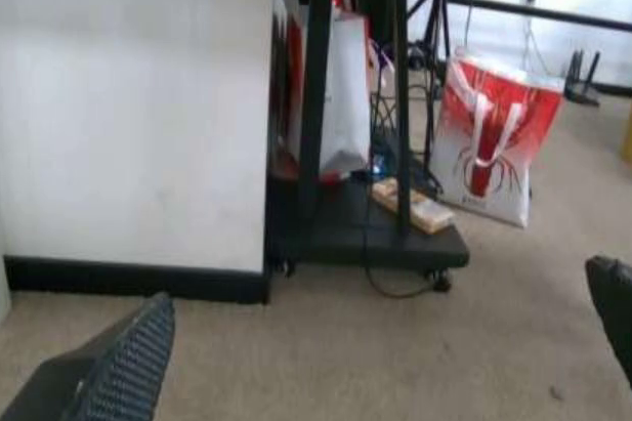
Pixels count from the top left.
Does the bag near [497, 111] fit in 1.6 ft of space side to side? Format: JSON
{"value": true}
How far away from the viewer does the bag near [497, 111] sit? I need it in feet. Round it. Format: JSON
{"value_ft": 4}
